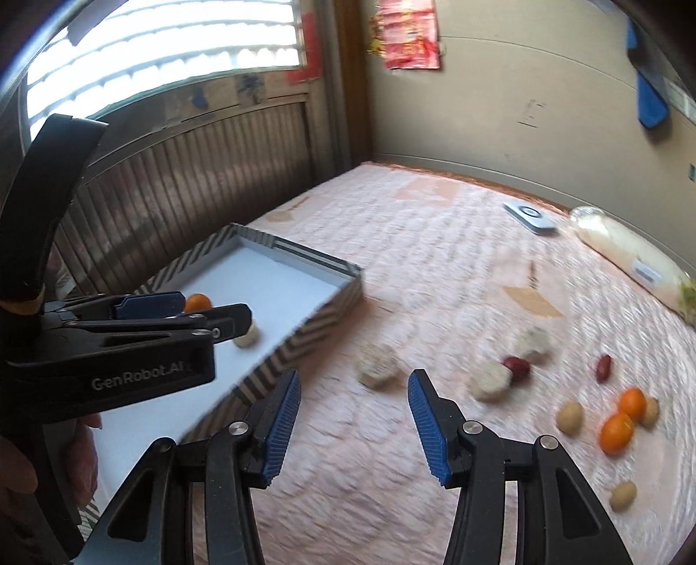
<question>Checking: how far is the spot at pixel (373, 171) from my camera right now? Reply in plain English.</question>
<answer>The distance from the camera to the spot at pixel (373, 171) comes out to 56.1 cm.</answer>
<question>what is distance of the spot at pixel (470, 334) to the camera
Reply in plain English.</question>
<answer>The camera is separated from the spot at pixel (470, 334) by 22.0 cm.</answer>
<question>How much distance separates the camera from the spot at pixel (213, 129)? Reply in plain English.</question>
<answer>The spot at pixel (213, 129) is at a depth of 38.0 cm.</answer>
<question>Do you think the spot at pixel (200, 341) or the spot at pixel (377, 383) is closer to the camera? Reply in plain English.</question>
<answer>The spot at pixel (200, 341) and the spot at pixel (377, 383) differ in depth, and the closer of them is the spot at pixel (200, 341).</answer>
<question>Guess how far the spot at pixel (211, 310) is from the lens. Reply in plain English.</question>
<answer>The photo places the spot at pixel (211, 310) at a depth of 12.3 cm.</answer>
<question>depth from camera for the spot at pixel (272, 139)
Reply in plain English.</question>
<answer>The camera sees the spot at pixel (272, 139) at a depth of 50.6 cm.</answer>
